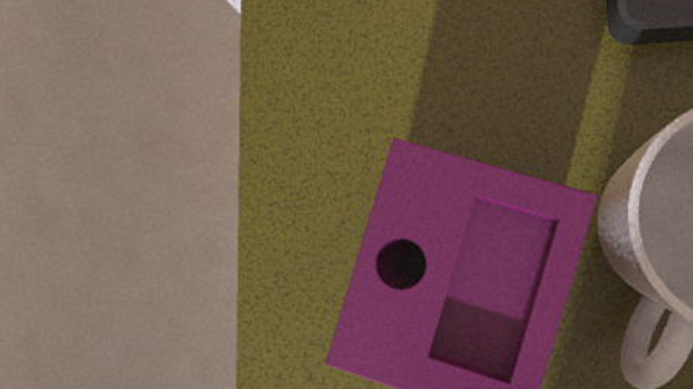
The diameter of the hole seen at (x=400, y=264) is 1.7cm.
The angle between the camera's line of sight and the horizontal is 77 deg.
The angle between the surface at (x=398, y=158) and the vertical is 90 deg.
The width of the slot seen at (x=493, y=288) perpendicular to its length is 2.8cm.
